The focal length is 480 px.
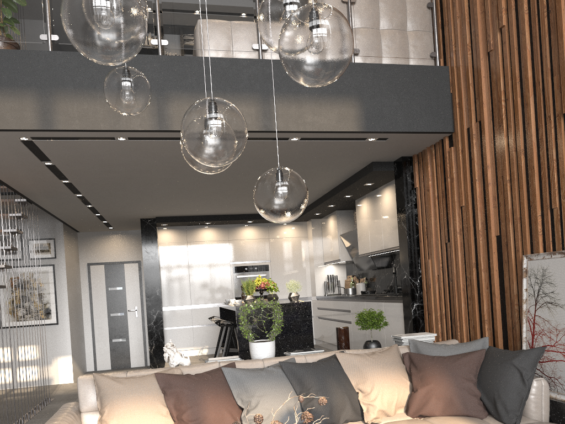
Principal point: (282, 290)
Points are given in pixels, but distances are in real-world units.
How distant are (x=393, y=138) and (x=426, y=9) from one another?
1.21m

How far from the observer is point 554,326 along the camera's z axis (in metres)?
3.29

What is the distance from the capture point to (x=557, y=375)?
128 inches

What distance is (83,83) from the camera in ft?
12.2

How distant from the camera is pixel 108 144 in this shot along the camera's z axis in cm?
413

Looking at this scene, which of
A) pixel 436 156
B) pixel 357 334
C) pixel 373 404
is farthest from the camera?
pixel 357 334

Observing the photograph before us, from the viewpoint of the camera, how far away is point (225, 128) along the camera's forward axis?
1.63 metres

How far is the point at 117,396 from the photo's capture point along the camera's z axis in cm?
308

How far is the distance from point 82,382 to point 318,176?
12.1 feet

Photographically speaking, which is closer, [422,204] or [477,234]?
[477,234]

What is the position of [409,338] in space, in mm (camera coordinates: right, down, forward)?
(1077, 408, 4108)

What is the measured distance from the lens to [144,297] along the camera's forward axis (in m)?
9.41

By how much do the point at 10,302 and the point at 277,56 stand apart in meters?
6.08

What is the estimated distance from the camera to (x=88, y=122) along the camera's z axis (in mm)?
3732

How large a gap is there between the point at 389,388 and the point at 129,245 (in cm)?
721

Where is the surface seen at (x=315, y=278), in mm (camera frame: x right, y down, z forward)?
(593, -219, 8719)

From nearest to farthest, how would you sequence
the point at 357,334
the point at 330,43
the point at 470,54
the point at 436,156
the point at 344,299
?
the point at 330,43
the point at 470,54
the point at 436,156
the point at 357,334
the point at 344,299

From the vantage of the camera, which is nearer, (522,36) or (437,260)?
(522,36)

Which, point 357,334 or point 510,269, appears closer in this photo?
point 510,269

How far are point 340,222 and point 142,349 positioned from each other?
4.54 meters

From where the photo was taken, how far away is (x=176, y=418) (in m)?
3.08

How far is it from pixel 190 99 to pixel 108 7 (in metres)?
2.73

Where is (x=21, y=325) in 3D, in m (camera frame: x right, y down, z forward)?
(-4.22, 0.56, 7.81)
